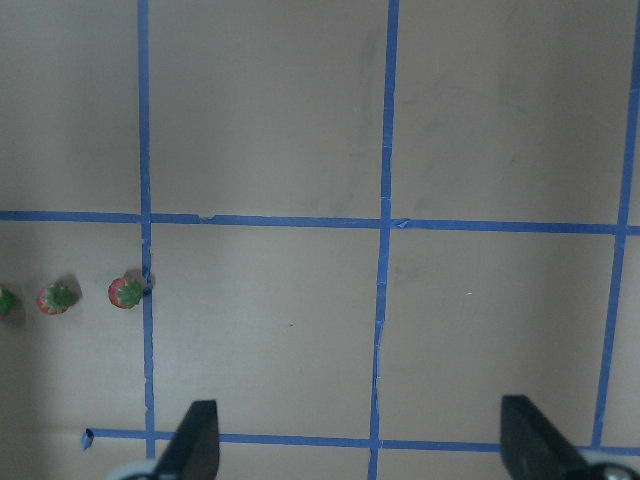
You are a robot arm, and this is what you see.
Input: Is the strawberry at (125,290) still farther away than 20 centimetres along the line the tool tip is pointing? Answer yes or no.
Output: Yes
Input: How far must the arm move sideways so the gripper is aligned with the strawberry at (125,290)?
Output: 20.6 centimetres to the left
